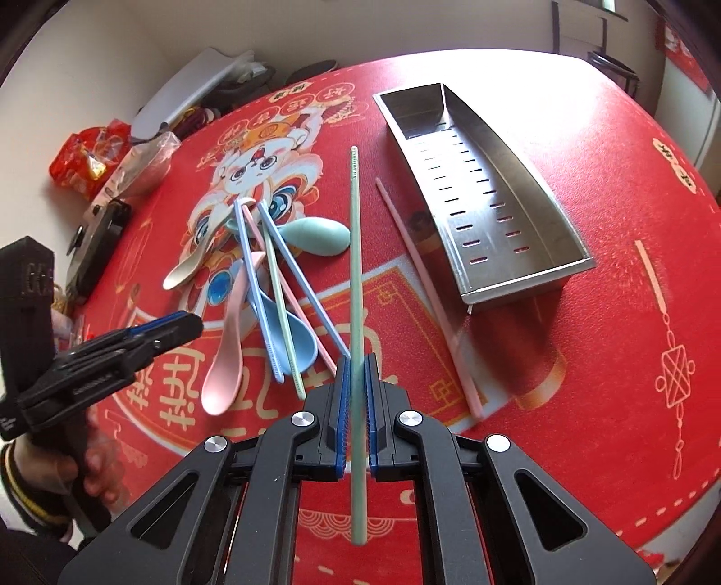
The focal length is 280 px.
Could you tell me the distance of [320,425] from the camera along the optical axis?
78 mm

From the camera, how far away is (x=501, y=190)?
211 mm

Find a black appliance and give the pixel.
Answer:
[97,243]

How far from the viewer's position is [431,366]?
0.573 ft

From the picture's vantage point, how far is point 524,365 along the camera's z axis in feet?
0.507

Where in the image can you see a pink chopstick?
(427, 284)

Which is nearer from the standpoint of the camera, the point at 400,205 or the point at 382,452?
the point at 382,452

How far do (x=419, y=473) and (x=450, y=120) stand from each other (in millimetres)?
348

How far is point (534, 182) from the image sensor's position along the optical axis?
16.4cm

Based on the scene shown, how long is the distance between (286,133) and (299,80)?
2.555ft

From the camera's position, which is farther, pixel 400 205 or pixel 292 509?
pixel 400 205

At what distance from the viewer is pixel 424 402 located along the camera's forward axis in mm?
166

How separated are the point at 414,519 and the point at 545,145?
0.365 meters

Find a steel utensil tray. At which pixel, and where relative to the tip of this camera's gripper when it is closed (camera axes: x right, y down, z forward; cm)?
(478, 194), offset (10.7, -12.9, 8.7)

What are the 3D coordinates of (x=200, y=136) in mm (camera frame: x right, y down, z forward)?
(-381, -400, 519)

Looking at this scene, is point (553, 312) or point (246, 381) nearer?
point (553, 312)

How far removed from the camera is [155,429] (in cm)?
21.9

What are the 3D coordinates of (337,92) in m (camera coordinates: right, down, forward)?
(-0.032, -0.357, 0.385)

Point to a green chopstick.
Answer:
(355,252)

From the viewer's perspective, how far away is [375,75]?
0.382 m

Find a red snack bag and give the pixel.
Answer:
[86,162]

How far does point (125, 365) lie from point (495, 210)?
0.281 metres
